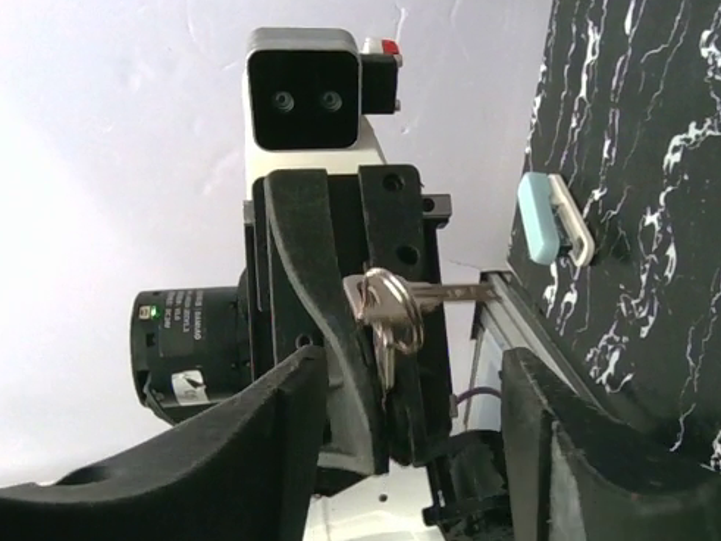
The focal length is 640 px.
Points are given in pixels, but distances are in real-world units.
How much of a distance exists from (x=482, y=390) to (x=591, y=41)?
0.43 metres

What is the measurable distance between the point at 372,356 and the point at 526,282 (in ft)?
1.72

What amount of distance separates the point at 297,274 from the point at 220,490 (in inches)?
4.96

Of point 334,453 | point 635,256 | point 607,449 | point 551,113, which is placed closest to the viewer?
point 607,449

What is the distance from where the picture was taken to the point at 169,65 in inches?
24.87

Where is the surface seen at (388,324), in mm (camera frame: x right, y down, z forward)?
(8, 15, 177)

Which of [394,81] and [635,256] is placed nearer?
[394,81]

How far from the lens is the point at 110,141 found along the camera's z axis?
0.66 metres

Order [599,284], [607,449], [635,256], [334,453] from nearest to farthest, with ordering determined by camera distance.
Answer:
[607,449] < [334,453] < [635,256] < [599,284]

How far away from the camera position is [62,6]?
0.60 meters

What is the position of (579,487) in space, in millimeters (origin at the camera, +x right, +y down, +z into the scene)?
(24, 24, 67)

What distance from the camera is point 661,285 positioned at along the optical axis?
0.43m

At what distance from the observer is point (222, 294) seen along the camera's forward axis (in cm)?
30.8

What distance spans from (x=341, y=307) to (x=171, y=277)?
569 mm

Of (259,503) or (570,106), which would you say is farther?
(570,106)

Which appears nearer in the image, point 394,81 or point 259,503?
point 259,503

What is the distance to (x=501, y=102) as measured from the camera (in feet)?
2.24

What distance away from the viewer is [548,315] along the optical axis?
0.61 m

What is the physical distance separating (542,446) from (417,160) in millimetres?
632

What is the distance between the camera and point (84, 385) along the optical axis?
2.517ft

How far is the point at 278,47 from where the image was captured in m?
0.24

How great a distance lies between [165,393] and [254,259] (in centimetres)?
9.0

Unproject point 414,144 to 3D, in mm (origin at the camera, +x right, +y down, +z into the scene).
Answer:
(61, -136, 694)
